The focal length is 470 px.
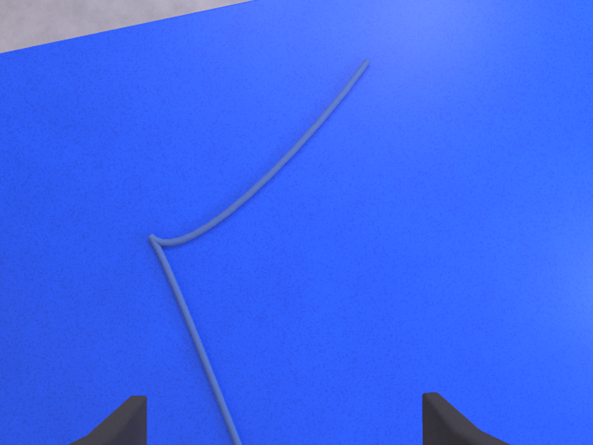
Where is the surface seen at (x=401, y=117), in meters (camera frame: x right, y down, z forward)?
(0.095, -0.095, 0.423)

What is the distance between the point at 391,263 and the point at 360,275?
0.100 ft

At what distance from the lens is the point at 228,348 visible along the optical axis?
42.0 centimetres

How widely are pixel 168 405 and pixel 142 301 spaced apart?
0.096m

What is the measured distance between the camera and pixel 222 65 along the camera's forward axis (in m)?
0.425

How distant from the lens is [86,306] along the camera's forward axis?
0.421m

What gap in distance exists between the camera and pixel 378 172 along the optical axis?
422mm

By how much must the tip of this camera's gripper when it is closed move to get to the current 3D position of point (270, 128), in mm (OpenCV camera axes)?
(-21, -140, 302)

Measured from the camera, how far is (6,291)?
0.421 metres

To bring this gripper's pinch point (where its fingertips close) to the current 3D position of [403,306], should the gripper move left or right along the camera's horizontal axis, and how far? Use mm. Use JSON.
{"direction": "right", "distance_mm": 99}

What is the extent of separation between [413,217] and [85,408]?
0.341 m

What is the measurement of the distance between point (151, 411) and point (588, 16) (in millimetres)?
533

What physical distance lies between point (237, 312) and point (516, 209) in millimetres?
269

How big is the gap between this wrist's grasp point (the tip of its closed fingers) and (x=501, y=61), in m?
0.410

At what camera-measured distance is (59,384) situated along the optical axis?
1.376 ft

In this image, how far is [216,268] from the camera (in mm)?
421

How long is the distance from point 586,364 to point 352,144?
0.948 feet

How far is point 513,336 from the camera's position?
419 millimetres

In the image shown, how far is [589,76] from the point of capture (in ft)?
1.390

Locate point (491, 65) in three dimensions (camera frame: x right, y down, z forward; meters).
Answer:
(0.177, -0.143, 0.424)

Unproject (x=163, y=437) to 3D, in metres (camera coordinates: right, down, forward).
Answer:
(-0.119, 0.193, 0.418)
